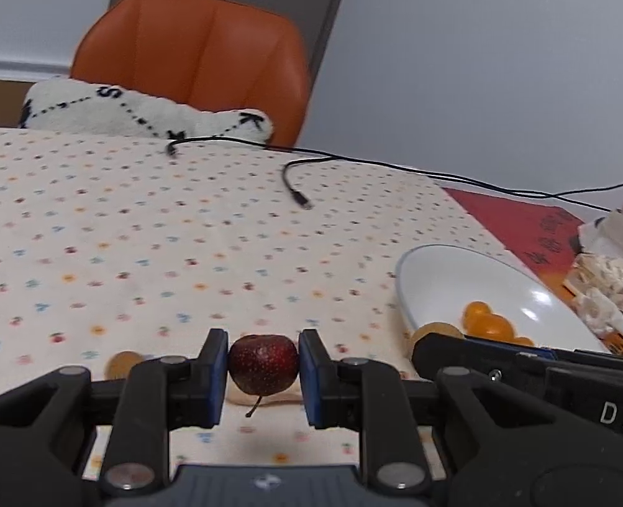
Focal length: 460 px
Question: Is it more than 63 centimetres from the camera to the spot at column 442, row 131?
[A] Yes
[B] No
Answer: [A]

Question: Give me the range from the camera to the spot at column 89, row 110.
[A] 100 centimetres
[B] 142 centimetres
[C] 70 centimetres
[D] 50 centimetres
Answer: [C]

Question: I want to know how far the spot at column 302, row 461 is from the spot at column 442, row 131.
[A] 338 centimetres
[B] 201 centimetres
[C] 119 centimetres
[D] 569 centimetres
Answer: [C]

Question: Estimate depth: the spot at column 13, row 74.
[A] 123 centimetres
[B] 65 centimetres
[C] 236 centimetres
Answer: [A]

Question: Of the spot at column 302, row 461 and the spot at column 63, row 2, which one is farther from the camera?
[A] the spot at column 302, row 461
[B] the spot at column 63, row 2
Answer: [B]

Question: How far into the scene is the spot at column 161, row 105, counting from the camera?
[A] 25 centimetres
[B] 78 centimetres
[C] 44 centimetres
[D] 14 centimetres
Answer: [B]

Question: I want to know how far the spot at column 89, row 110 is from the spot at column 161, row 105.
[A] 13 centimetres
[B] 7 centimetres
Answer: [A]

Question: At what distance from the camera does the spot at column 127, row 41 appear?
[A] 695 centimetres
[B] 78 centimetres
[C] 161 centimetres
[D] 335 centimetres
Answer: [B]

